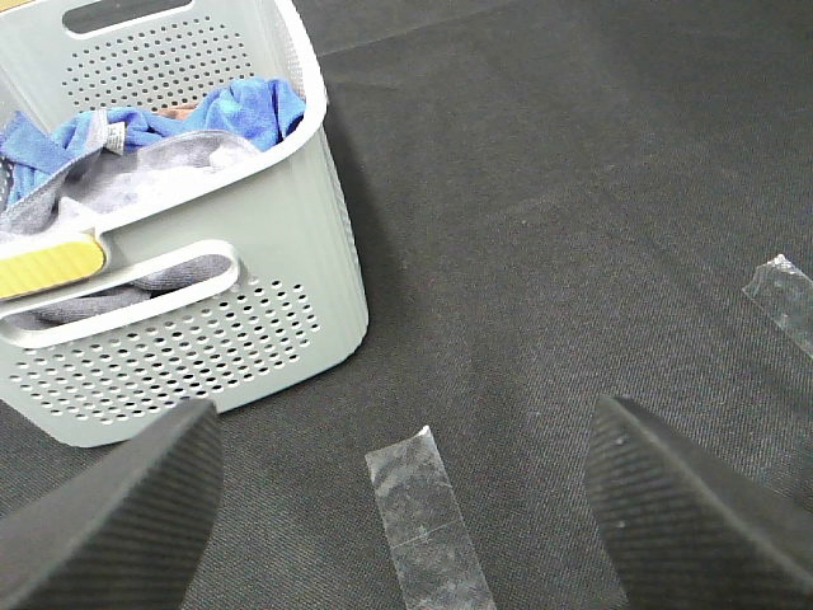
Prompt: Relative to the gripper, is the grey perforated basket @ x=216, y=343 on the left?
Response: Yes.

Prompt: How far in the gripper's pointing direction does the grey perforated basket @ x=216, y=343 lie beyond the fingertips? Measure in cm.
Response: ~23.6 cm.

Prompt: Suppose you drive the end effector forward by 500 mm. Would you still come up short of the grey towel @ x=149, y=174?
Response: No.

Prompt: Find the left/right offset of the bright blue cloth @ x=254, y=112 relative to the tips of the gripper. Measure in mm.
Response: 116 mm to the left.

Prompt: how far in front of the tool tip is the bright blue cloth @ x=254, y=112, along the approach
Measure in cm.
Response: ~42.8 cm.

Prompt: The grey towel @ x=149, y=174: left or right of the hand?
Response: Left.

